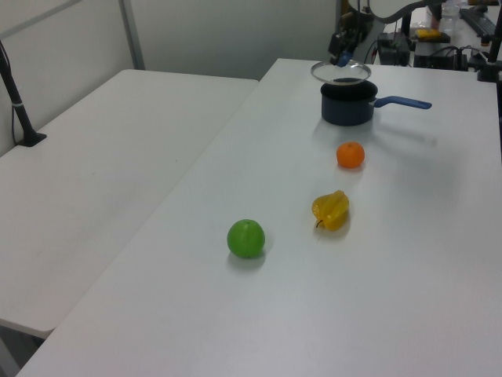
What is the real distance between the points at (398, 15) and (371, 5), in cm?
6.4
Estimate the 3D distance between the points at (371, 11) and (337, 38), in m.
0.179
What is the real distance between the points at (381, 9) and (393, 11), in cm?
2.6
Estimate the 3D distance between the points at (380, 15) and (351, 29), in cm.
18.4
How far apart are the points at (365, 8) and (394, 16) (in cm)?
14.9
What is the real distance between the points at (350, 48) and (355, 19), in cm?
14.6
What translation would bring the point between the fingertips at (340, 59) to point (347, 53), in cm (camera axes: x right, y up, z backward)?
2.2, 1.9, -1.1
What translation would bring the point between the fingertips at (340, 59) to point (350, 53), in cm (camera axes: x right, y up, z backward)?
2.7, 1.9, -0.4
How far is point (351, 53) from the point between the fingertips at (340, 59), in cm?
3.6
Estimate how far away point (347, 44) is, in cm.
127.5
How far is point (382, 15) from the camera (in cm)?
105.0
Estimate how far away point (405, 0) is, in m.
1.008
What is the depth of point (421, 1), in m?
0.994
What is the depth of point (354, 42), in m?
1.334
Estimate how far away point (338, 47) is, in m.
1.263
